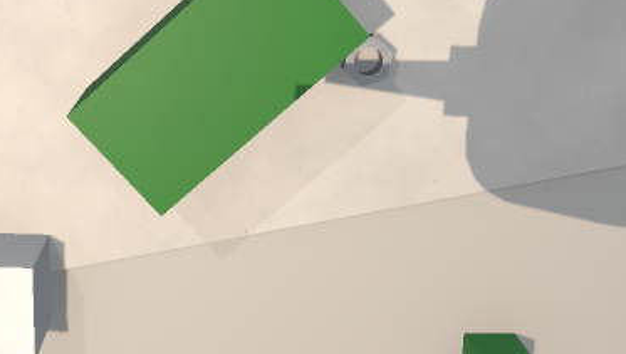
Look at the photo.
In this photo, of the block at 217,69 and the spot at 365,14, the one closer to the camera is the block at 217,69.
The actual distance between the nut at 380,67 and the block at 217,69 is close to 88 millimeters.
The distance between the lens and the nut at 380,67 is 413 millimeters.
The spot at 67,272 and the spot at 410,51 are 186 millimeters apart.
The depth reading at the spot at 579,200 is 451 millimeters.
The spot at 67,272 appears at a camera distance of 434 millimeters.
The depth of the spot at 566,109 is 436 millimeters.
